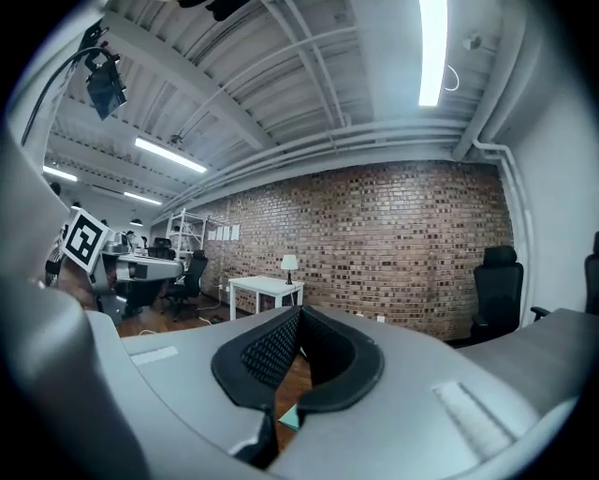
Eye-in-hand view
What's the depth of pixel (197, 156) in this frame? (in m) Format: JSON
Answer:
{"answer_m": 2.388}
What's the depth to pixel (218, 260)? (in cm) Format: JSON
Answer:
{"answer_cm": 281.9}
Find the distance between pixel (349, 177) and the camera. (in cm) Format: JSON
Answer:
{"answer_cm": 186.8}
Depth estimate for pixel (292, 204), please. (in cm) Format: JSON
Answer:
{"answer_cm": 219.0}
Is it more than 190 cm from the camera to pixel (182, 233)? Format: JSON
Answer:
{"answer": true}
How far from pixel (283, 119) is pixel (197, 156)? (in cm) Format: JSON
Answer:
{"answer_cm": 203.9}
